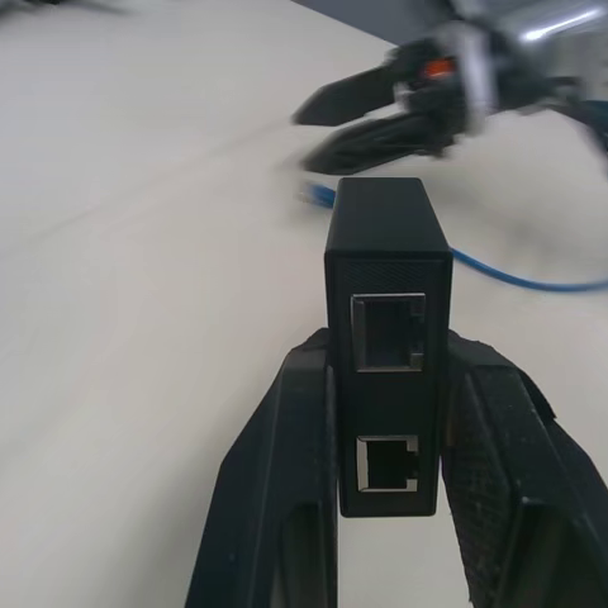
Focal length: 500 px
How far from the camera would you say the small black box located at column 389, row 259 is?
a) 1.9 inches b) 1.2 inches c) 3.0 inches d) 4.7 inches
c)
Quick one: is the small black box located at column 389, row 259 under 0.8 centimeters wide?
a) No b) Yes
a)
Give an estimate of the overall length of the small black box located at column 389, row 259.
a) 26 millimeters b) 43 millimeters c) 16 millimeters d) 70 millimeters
d)
